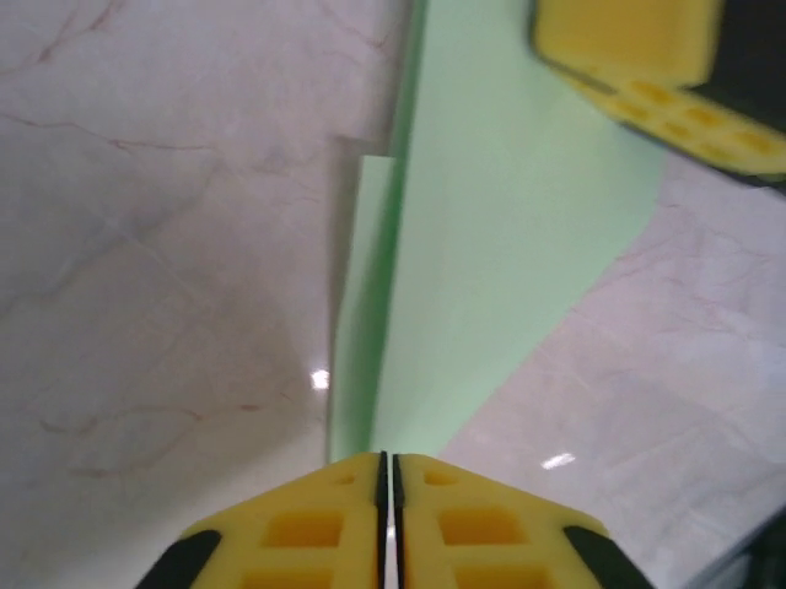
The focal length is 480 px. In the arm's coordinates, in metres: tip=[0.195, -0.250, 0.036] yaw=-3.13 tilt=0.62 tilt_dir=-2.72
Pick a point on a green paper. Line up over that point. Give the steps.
Green paper: at (528, 190)
Where the gripper would land: (339, 434)
Offset right in the picture ≈ 0.055 m
Offset up in the picture ≈ 0.053 m
Picture right, in the arm's axes = (cos(yaw), sin(yaw)) = (cos(-3.13), sin(-3.13)) = (-1.000, -0.012)
Picture up, in the arm's axes = (-sin(yaw), cos(yaw)) = (0.012, -1.000)
Move = offset right × picture right + offset up × picture up = 0.055 × (-1.000, -0.012) + 0.053 × (0.012, -1.000) = (-0.054, -0.054) m
New position = tip + move = (0.195, -0.250) + (-0.054, -0.054) = (0.141, -0.304) m
Length of the move = √((-0.054)² + (-0.054)²) = 0.076 m
Lined up before the move (within 0.02 m)? 0.076 ≥ 0.02, so no
